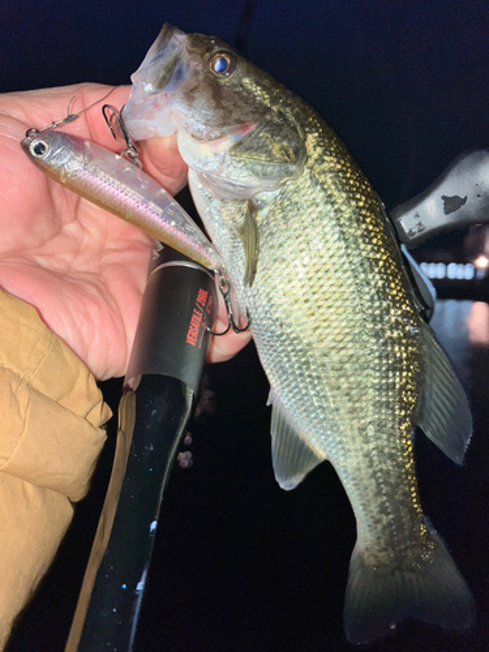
Side to side, the width of the lure body at pixel (x=120, y=191) is about 0.019 meters.
Along its longest axis, the lure body at pixel (x=120, y=191) measures 0.085 meters.
In camera coordinates, the lure body at pixel (x=120, y=191) has a depth of 0.164 meters.
